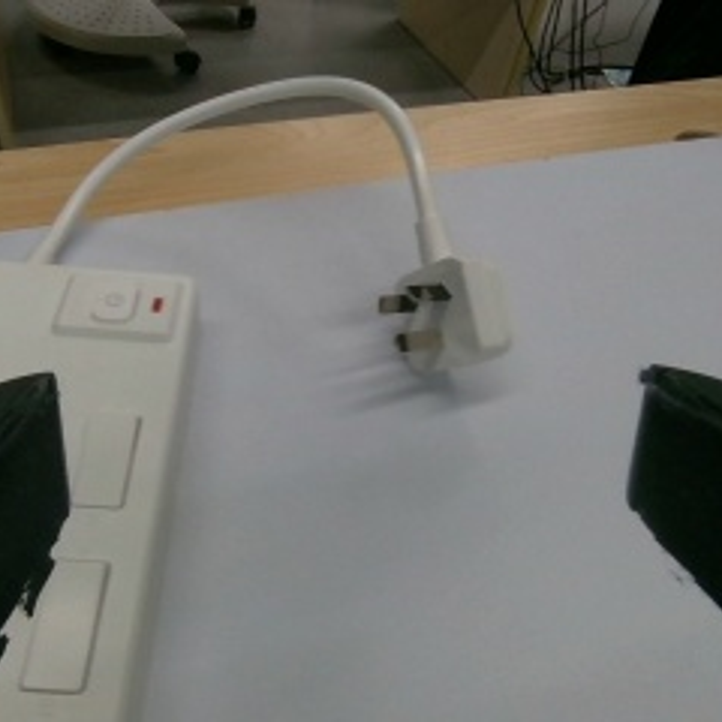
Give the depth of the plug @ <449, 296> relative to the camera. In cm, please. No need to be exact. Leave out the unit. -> 22
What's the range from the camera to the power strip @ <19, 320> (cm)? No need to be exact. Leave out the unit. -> 21
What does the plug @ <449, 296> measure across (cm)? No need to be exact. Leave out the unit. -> 4
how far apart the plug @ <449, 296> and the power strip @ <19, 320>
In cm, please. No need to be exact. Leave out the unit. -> 14
